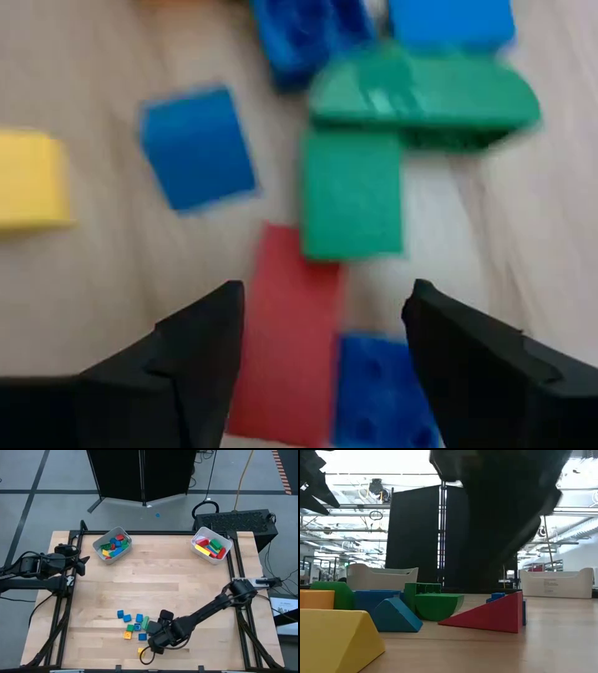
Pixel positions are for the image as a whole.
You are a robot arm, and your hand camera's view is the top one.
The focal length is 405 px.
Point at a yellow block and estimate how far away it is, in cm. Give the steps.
Position in the image: (5, 178)
Endpoints: (0, 127), (11, 234)
Size in pixels = sqrt((11 - 0)^2 + (234 - 127)^2) = 108 px
True size: about 3.4 cm
Distance from the camera = focal length * true size / size in pixels = 405 * 3.4 / 108 = 12.8 cm
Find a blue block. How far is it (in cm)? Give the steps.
Position in the image: (197, 147)
Endpoints: (179, 95), (212, 202)
Size in pixels = sqrt((212 - 179)^2 + (202 - 95)^2) = 112 px
True size: about 3.6 cm
Distance from the camera = focal length * true size / size in pixels = 405 * 3.6 / 112 = 13.0 cm
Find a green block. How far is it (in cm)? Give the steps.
Position in the image: (351, 193)
Endpoints: (351, 132), (351, 259)
Size in pixels = 259 - 132 = 127 px
True size: about 3.7 cm
Distance from the camera = focal length * true size / size in pixels = 405 * 3.7 / 127 = 11.8 cm
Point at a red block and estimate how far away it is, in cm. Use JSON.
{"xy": [292, 326], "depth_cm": 11.2}
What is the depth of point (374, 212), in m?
0.114
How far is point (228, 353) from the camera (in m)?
0.083
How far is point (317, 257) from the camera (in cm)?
11.2
